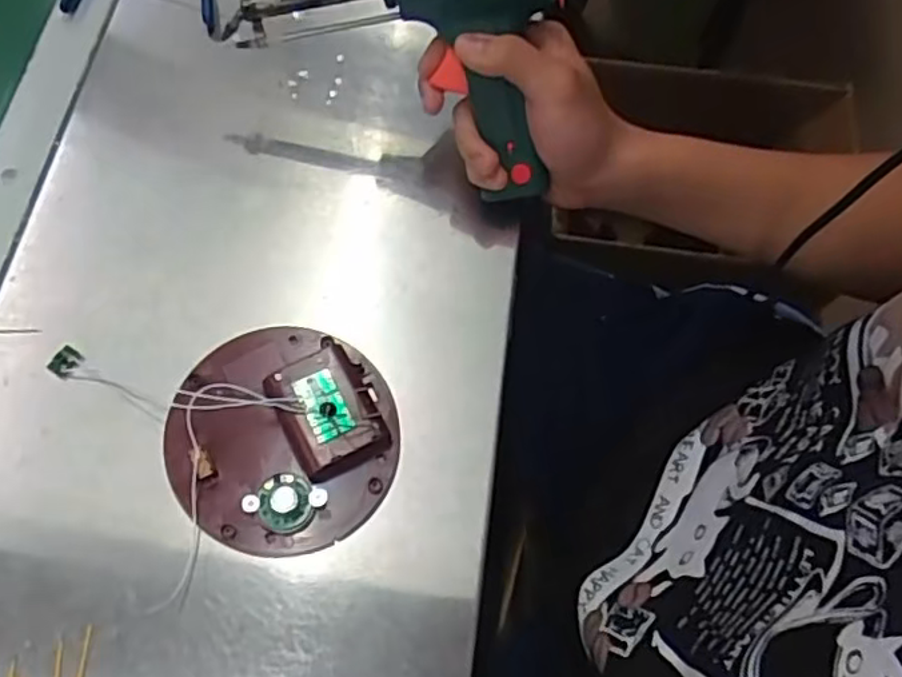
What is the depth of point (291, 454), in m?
0.383
